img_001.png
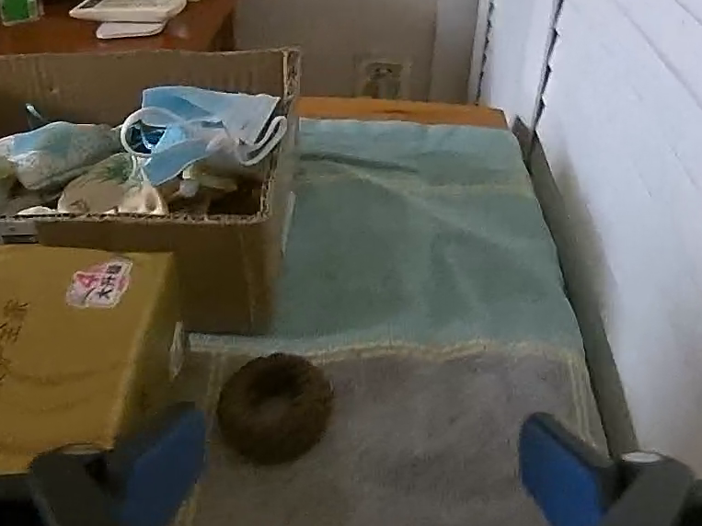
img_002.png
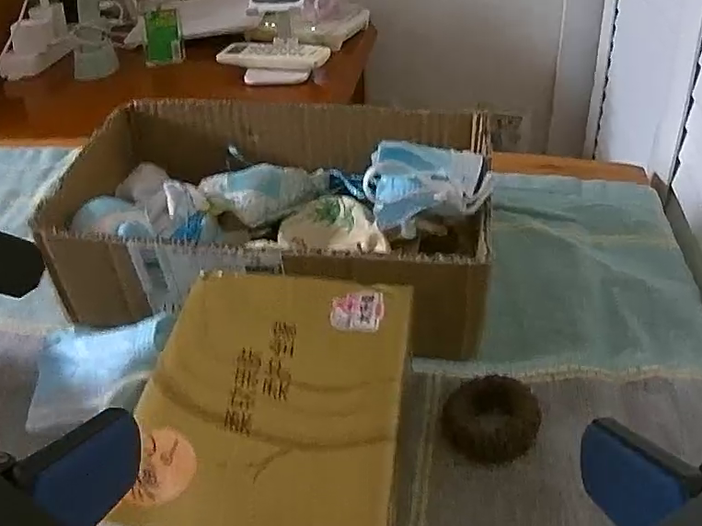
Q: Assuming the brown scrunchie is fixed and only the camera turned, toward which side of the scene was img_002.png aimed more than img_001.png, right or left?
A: left
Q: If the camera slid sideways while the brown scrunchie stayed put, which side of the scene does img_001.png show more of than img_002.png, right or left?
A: right
